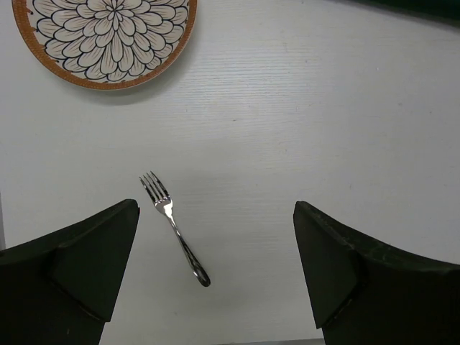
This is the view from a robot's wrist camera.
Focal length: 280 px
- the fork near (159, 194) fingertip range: 22.5 centimeters
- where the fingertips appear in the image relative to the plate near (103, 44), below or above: below
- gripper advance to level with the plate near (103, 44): 25.9 centimeters
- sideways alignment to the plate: left by 14.6 centimeters
